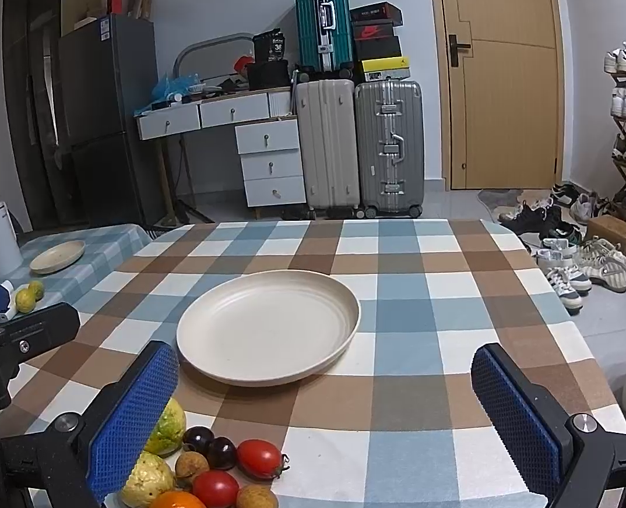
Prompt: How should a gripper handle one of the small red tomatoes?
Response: Gently, to avoid crushing it.

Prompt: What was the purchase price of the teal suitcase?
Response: The photo cannot show its price.

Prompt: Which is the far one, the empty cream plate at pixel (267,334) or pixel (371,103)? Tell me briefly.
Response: Pixel (371,103), it's more distant.

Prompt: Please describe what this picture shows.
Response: A gripper is positioned over a table with a checkered cloth, on which there are an empty plate and a group of small fruits, while suitcases, a desk, a door and many shoes appear in the room behind it.

